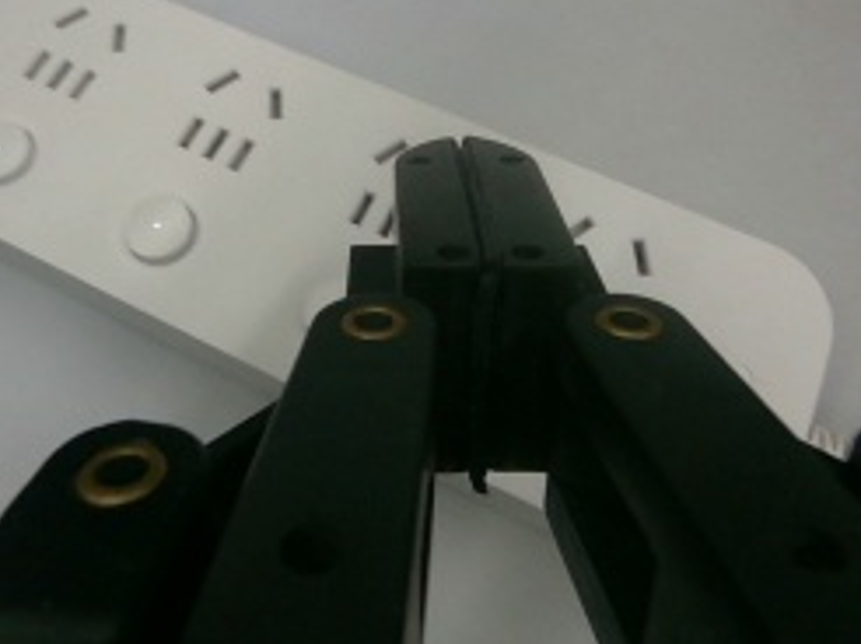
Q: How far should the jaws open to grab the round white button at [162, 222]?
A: Maybe 0.6 in.
